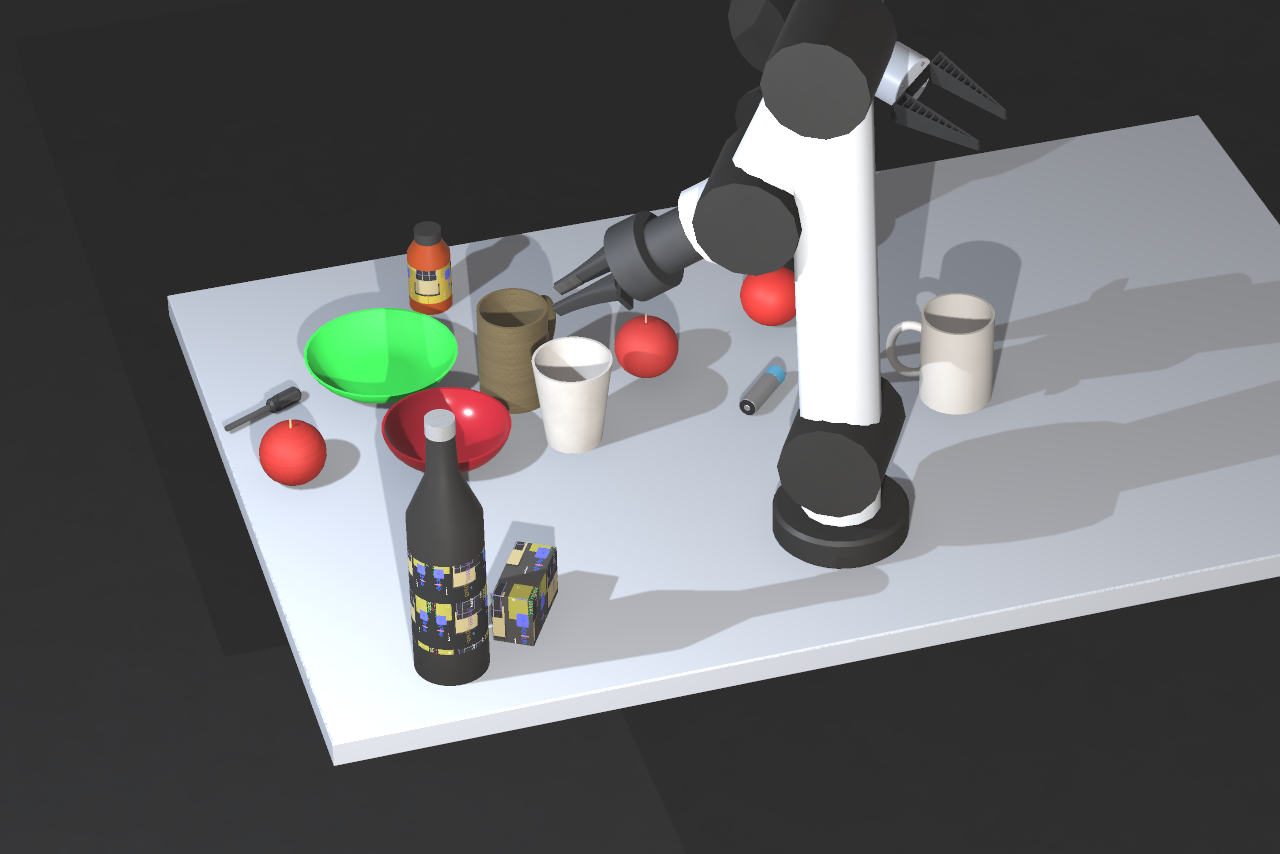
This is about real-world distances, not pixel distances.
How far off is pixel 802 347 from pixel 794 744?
1213mm

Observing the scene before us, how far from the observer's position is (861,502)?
4.487m

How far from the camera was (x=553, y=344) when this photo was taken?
15.400 ft

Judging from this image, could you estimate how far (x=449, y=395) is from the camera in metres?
4.734

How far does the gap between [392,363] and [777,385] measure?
1.383ft

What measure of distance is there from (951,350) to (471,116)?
2.153 meters

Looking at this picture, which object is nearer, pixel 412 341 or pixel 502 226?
pixel 412 341

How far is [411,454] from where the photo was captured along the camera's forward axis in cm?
469.5

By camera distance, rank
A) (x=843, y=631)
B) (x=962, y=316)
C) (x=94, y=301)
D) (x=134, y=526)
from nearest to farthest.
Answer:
(x=843, y=631) < (x=962, y=316) < (x=134, y=526) < (x=94, y=301)

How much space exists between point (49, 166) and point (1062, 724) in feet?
6.328

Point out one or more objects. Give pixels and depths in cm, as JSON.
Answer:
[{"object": "box", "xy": [524, 593], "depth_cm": 441.6}, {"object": "bowl", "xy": [472, 422], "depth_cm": 472.8}]

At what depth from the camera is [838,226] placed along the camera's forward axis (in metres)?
4.321

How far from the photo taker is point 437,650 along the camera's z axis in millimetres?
4369

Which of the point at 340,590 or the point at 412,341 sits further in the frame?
the point at 412,341

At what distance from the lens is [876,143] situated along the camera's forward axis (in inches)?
262.03

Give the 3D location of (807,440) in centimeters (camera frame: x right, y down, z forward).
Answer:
(16.8, 1.4, 445.9)

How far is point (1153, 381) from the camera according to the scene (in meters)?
4.790

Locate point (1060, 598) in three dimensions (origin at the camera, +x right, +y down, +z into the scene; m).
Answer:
(0.426, 0.174, 4.493)
